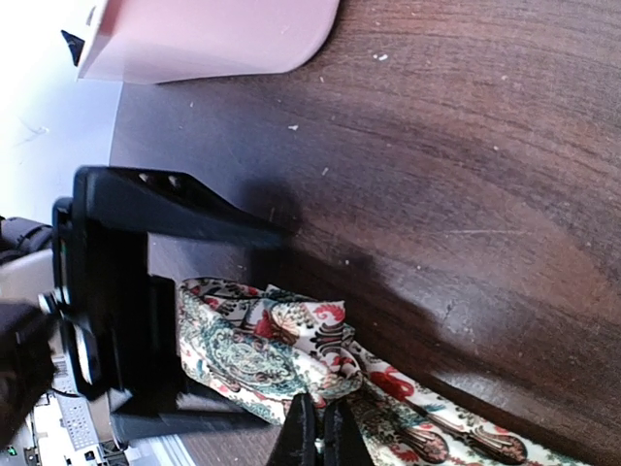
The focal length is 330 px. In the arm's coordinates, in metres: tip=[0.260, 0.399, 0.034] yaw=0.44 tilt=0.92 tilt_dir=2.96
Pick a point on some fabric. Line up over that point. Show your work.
Fabric: pixel (266, 347)
Going straight down, the gripper lands at: (361, 389)
Error right in the picture: about -0.007 m
Error up in the picture: about 0.022 m
Picture right, in the arm's axes = (cos(yaw), sin(yaw)) = (cos(0.44), sin(0.44)) = (0.905, 0.426)
Picture up, in the arm's axes = (-sin(yaw), cos(yaw)) = (-0.426, 0.905)
Move = error right * picture right + error up * picture up = -0.007 * (0.905, 0.426) + 0.022 * (-0.426, 0.905) = (-0.016, 0.017) m
Goal = tip + move = (0.260, 0.399) + (-0.016, 0.017) = (0.244, 0.416) m
Length of the move = sqrt((-0.016)^2 + 0.017^2) = 0.023 m
Lined up before the move (within 0.02 m)? 0.023 >= 0.02, so no
